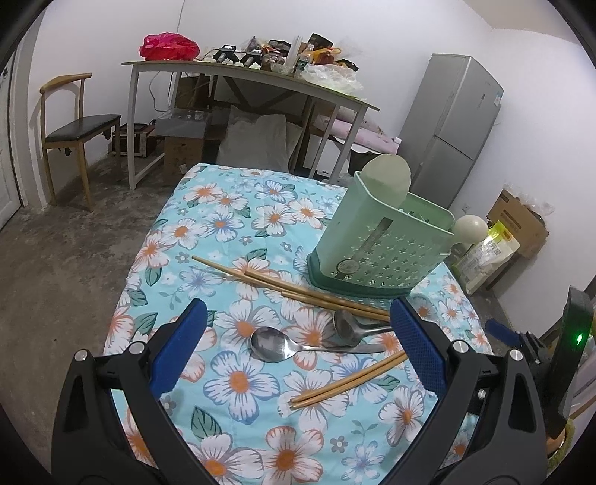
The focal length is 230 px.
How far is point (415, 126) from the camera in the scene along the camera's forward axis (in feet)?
6.033

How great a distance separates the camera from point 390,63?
162.5cm

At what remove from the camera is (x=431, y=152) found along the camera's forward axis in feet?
5.406

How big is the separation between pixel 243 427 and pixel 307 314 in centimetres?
14.0

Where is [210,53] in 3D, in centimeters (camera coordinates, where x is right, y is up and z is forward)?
(-55.7, 114.6, 99.9)

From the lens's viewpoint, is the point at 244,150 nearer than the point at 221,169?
No

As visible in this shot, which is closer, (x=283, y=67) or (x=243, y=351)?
(x=243, y=351)

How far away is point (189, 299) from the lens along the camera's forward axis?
0.699 feet

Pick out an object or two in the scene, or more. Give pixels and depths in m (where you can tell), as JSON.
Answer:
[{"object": "green light", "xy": [579, 338]}, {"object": "floral tablecloth", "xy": [231, 208], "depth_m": 0.353}]

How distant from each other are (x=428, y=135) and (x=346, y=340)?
2077mm

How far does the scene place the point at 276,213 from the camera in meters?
0.360

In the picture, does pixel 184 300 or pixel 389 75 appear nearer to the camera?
pixel 184 300

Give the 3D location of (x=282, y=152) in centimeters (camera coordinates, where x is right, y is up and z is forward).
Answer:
(-11.3, 57.4, 147.6)

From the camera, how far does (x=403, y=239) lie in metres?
0.231

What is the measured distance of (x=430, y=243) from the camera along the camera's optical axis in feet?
0.785

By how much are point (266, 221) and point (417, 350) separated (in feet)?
0.973

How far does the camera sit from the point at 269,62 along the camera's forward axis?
97.6 centimetres

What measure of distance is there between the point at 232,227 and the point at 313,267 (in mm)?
129
